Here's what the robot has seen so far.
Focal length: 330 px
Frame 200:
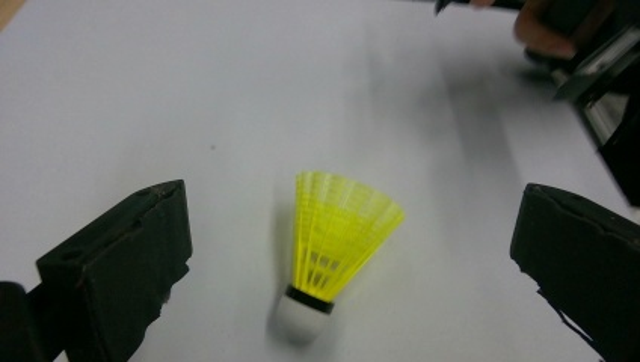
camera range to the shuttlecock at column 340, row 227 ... 16.5 cm
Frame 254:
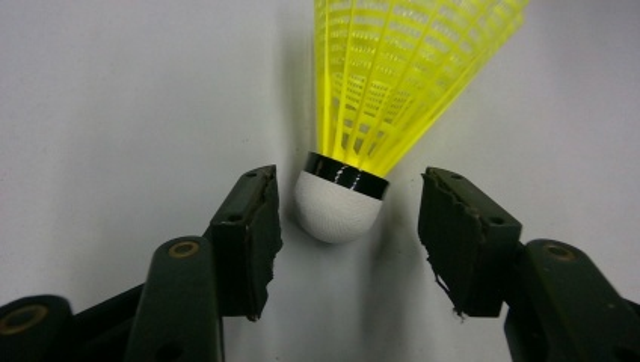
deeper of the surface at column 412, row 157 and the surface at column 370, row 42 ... the surface at column 412, row 157
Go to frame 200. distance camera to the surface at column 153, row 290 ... 7.2 cm
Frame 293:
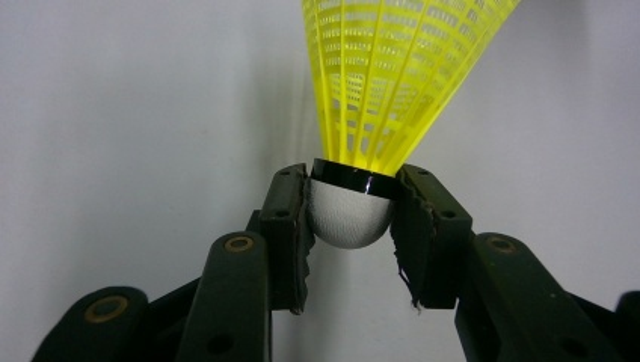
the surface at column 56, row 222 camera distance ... 12.4 cm
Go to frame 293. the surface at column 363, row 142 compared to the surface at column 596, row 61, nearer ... the surface at column 363, row 142
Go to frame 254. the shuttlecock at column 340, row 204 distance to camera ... 8.8 cm
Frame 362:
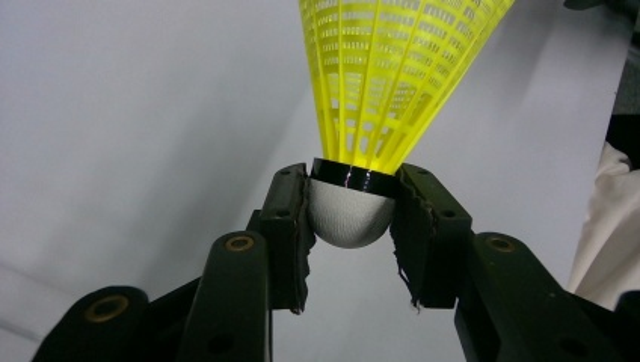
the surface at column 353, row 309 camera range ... 23.5 cm
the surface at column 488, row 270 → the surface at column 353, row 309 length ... 19.0 cm
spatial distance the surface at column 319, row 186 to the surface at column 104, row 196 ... 20.1 cm
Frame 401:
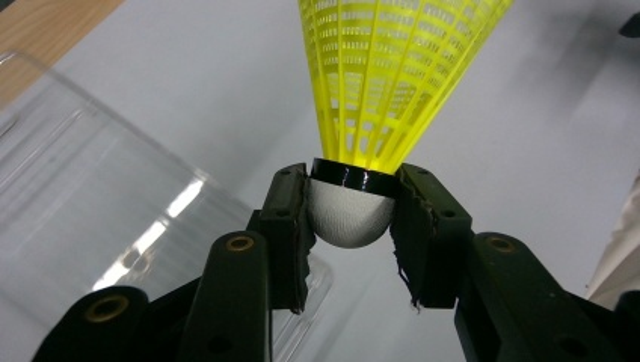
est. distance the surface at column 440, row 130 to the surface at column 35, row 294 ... 36.0 cm
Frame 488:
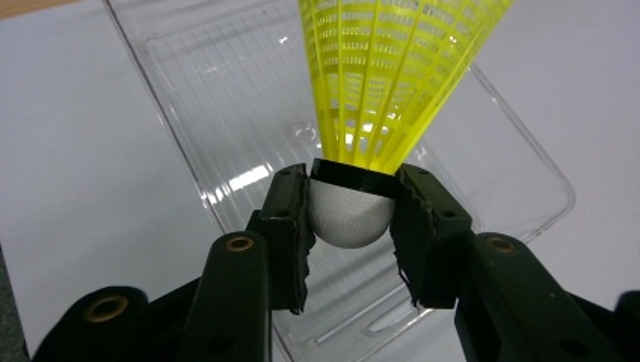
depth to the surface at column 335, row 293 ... 20.4 cm
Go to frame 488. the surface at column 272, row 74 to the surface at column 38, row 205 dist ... 17.6 cm
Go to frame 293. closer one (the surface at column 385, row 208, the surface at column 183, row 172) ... the surface at column 385, row 208
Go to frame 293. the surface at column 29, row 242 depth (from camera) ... 12.2 cm
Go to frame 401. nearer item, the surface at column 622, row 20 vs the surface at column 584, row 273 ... the surface at column 584, row 273
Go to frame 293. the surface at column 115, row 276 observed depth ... 12.3 cm
